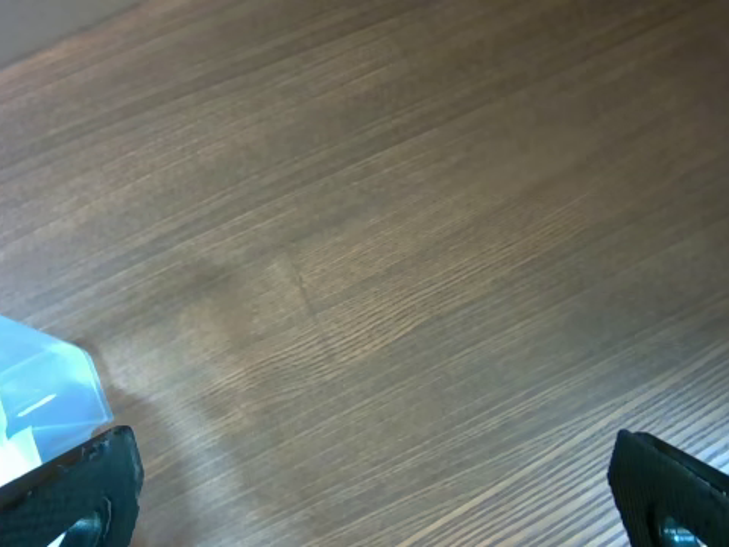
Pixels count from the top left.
For alignment with the container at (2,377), what lateral step should the arm take? No need to be exact. Answer: 8 in to the left
how far forward must the claw go to be level with the container
No need to be exact. Answer: about 5 in
